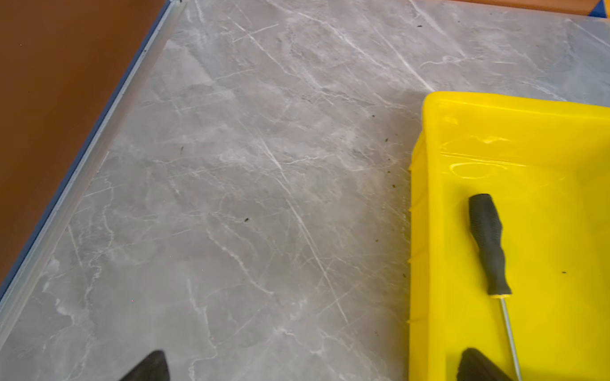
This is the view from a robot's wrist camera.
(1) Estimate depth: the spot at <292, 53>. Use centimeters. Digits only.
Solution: 37.8
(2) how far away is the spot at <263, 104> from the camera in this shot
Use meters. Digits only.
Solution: 0.345
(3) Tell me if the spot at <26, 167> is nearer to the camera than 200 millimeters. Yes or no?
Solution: no
